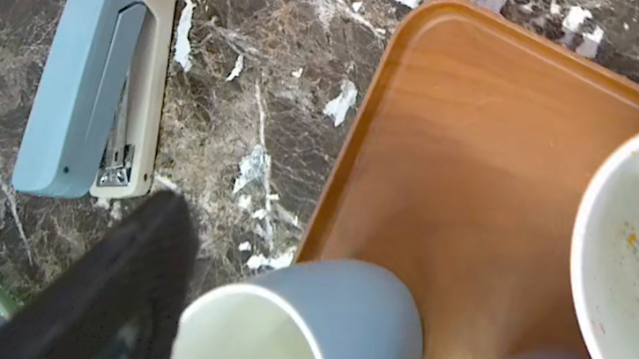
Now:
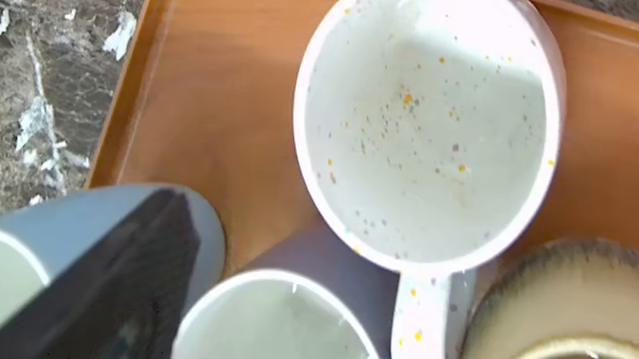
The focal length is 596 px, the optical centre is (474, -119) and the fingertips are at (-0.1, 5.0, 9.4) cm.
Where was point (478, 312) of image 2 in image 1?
out of view
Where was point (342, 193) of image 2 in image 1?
[612, 348]
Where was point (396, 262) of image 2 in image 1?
out of view
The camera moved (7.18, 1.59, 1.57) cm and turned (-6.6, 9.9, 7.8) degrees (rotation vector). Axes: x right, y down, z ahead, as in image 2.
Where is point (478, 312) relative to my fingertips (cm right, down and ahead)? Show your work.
Same point in image 1: out of view, so can't triangulate
Depth by eye ≈ 21.4 cm
Right of the camera ≈ 0.1 cm
Down from the camera ≈ 14.5 cm
From the fingertips = (right, down, depth) - fingertips = (0.1, 14.5, 21.4) - (-0.1, 5.0, 9.4) = (0.2, 9.5, 12.0) cm
If I closed now, would that point be between the fingertips? no
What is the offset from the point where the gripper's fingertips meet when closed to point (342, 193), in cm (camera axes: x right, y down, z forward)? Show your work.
Same point in image 1: (612, 348)
Lens distortion: small
Without the rotation = (612, 348) rotated by (6.6, -9.9, -7.8) degrees = (552, 221)
Parallax in x = 552 - 342 = 210 px
Pixels from centre = 552 - 474 = 78 px
Depth = (focal length · move right - pixels from centre · move ahead) / parallax = (596 · 7.18 - 78 · 1.57) / 210 = (4279.28 - 122.46) / 210 = 4156.82 / 210 = 19.8 cm
Right of the camera ≈ -4.4 cm
Down from the camera ≈ 9.7 cm
From the fingertips = (right, down, depth) - fingertips = (-4.4, 9.7, 19.8) - (-0.1, 5.0, 9.4) = (-4.3, 4.7, 10.4) cm
If I closed now, would that point be between the fingertips? no
